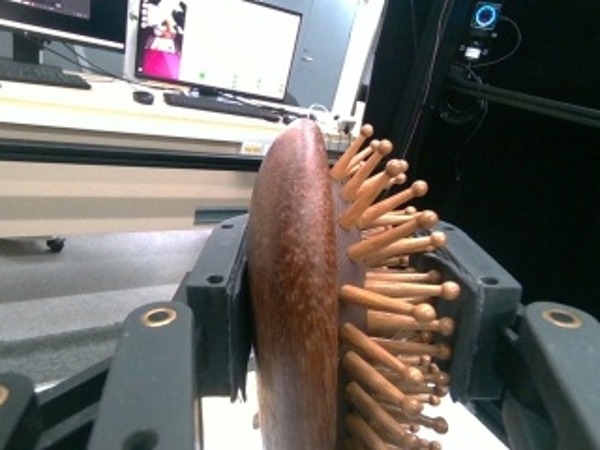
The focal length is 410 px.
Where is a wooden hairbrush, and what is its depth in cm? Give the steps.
Position in the image: (349, 327)
Edges: (250, 285), (458, 285)
Size in the image = 458 - 250 = 208 px
Real size ≈ 4.3 cm
Depth = focal length × real size / size in the image = 410 × 4.3 / 208 = 8.5 cm
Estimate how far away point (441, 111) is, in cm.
135.3
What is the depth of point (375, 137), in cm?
137.3
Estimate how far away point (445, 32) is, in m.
1.21
